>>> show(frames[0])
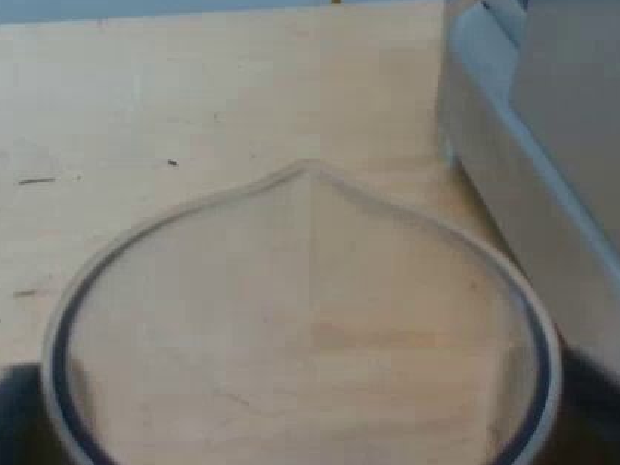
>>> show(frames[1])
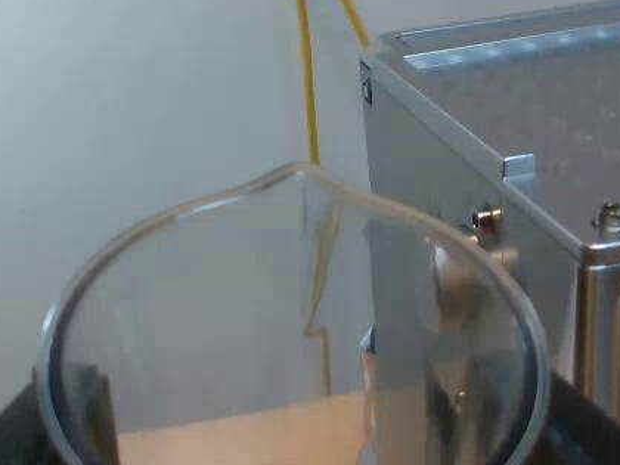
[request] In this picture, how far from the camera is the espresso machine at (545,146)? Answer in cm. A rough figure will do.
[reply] 31 cm or so.
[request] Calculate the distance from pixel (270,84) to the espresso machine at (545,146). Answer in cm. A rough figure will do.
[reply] Approximately 84 cm.
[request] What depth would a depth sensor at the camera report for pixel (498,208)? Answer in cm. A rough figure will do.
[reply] Estimated at 29 cm.
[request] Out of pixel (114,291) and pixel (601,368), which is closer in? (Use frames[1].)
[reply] Pixel (114,291) is closer.
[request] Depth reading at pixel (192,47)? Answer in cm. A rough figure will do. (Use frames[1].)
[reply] About 110 cm.
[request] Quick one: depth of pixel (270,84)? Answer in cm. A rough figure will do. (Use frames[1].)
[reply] Somewhere near 113 cm.
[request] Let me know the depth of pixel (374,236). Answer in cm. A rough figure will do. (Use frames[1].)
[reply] The depth is 11 cm.
